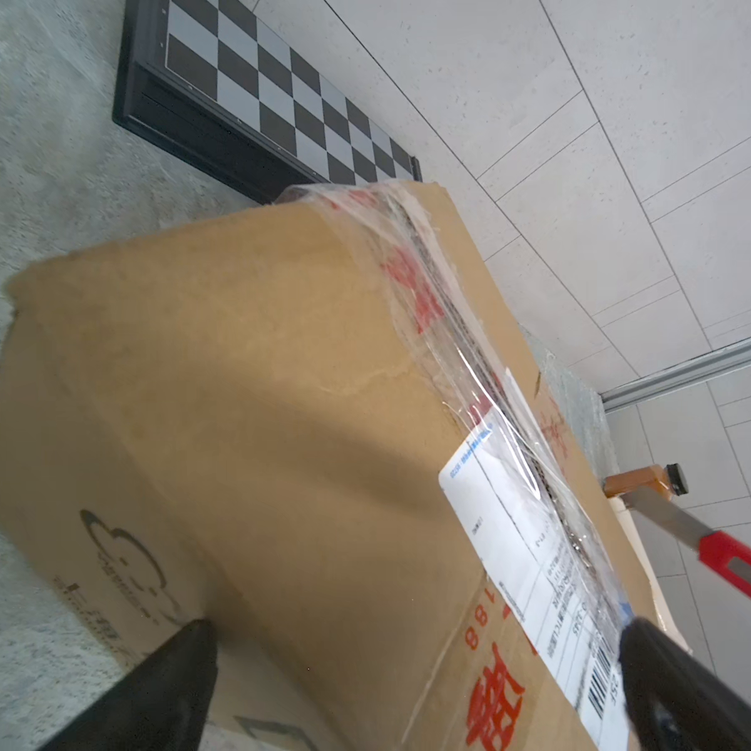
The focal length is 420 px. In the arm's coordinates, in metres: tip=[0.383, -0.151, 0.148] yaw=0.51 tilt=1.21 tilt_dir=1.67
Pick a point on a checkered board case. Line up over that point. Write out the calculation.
Checkered board case: pixel (226, 53)
Where the gripper would land: (392, 645)
Error right in the image: about -0.075 m
Error up in the image: about 0.313 m
Image right, in the arm's axes = (cos(yaw), sin(yaw)) = (cos(0.51), sin(0.51)) = (0.873, 0.488)
Image up, in the arm's axes = (-sin(yaw), cos(yaw)) = (-0.488, 0.873)
Move = error right * image right + error up * image up = -0.075 * (0.873, 0.488) + 0.313 * (-0.488, 0.873) = (-0.218, 0.237) m
Goal = tip + move = (0.383, -0.151) + (-0.218, 0.237) = (0.165, 0.086) m
Length of the move = sqrt((-0.218)^2 + 0.237^2) = 0.322 m
Lined up already (within 0.02 m)? 0.322 >= 0.02, so no
